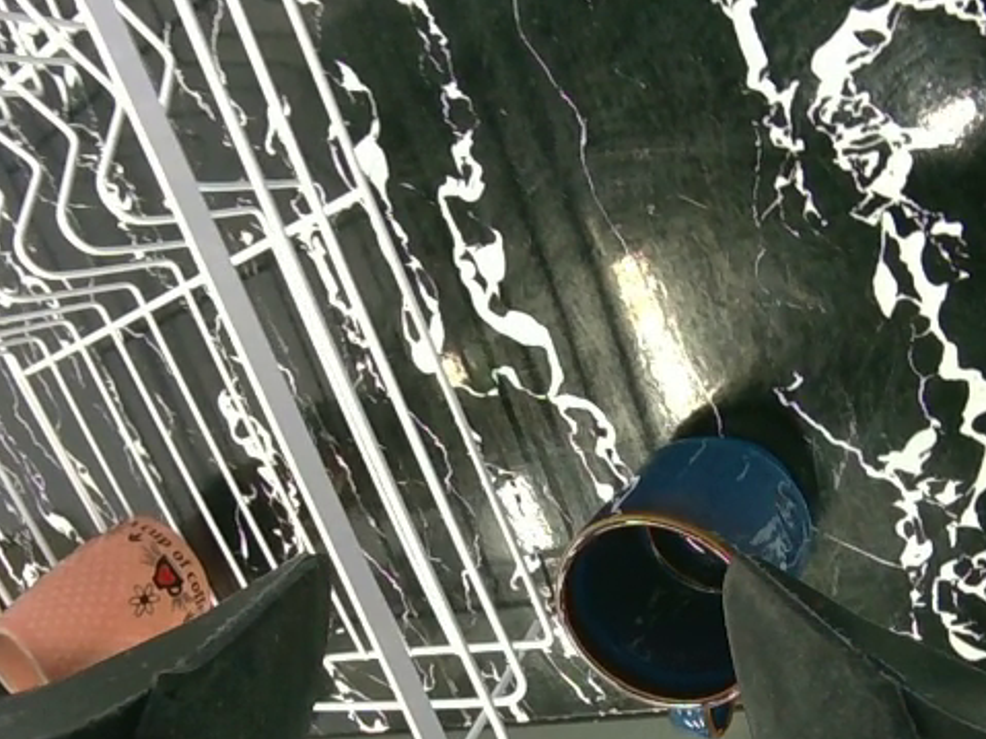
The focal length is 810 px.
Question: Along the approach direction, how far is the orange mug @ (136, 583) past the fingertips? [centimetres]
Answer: 12.9 centimetres in the pointing direction.

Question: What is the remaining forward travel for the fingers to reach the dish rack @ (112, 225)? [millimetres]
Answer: Roughly 264 millimetres ahead of the tips.

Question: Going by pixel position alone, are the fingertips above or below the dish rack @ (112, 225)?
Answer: In the picture, the fingertips are below the dish rack @ (112, 225).

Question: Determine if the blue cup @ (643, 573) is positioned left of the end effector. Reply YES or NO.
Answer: NO

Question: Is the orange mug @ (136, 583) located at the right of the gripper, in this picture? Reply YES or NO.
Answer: NO

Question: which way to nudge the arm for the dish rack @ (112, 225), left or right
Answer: Going by the photo, left.

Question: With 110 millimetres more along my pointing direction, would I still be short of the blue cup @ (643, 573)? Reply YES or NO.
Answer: NO

